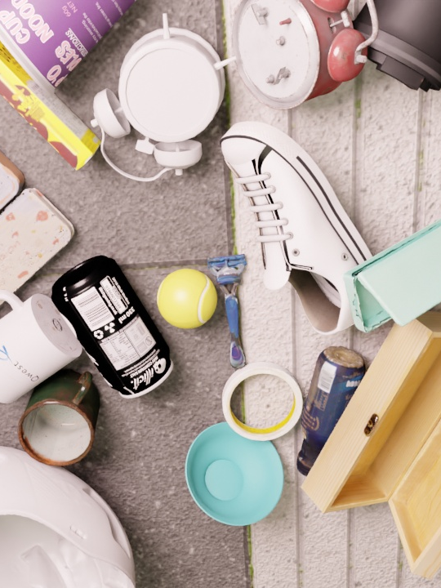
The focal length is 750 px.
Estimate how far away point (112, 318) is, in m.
0.779
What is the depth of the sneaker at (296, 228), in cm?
75.6
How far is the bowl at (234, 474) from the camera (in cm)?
90.1
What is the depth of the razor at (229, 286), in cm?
84.6
